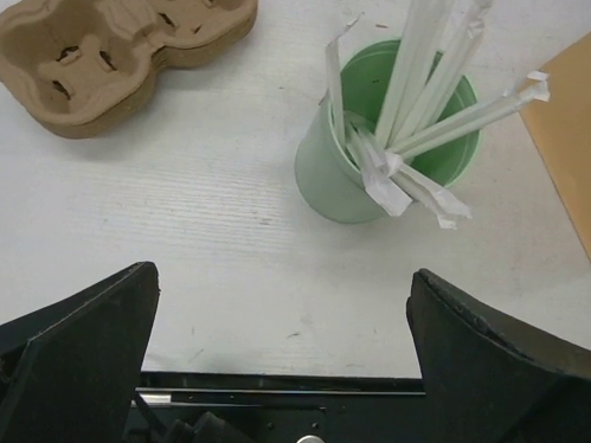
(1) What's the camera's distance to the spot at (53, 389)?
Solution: 8.7 centimeters
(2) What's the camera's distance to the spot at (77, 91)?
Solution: 39.0 centimeters
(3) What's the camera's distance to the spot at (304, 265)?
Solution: 43.2 centimeters
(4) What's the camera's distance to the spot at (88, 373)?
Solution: 10.1 centimeters
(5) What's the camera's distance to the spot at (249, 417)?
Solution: 40.5 centimeters
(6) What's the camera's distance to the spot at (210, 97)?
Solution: 43.9 centimeters
